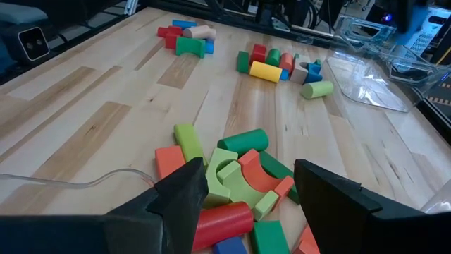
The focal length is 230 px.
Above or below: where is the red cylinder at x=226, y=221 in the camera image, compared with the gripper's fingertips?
below
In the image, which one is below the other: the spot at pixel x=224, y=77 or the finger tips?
the finger tips
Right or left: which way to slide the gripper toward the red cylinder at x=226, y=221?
left
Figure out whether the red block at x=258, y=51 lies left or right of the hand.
right
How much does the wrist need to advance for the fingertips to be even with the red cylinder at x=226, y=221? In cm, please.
approximately 6.2 cm
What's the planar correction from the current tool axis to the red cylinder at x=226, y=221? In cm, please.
left 1.4 cm; down 9.3 cm
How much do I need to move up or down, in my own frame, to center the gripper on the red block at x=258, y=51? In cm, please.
up 3.6 cm
